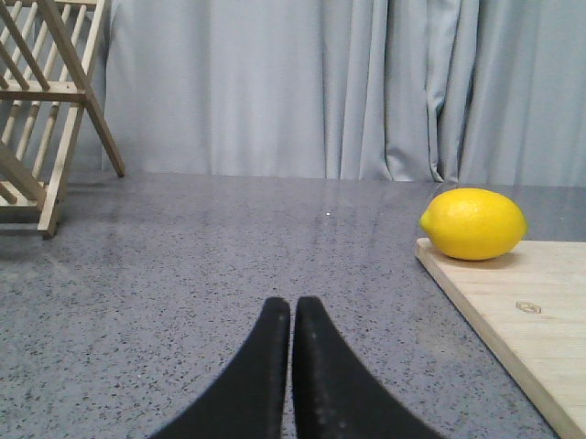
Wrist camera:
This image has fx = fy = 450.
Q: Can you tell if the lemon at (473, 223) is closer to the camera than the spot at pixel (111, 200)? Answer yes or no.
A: yes
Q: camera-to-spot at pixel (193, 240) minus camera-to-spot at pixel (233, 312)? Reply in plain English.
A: That's about 14.0 centimeters.
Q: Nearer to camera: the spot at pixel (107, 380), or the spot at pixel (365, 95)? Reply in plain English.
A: It's the spot at pixel (107, 380).
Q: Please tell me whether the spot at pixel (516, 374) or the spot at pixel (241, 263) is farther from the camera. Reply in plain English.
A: The spot at pixel (241, 263) lies farther out.
